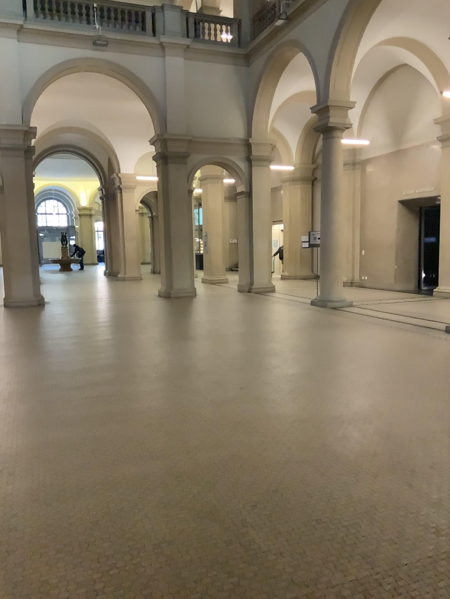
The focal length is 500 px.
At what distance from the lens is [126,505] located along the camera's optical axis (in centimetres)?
297

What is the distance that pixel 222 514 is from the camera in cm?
285

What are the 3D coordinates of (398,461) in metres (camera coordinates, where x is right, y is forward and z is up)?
(1.22, 3.48, -1.18)

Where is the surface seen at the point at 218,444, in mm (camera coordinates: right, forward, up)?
(-47, 3848, -1176)

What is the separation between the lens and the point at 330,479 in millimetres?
3240

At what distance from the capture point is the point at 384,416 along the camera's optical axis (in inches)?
170

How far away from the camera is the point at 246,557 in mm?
2471

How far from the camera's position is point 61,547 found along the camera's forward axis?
258 cm

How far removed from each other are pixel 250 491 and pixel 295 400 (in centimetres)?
181

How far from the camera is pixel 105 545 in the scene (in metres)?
2.59

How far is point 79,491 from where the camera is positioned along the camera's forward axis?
10.3 ft

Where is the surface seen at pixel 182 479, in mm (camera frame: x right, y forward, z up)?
(-272, 3285, -1236)

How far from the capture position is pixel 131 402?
4809mm

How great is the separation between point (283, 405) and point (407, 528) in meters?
2.09
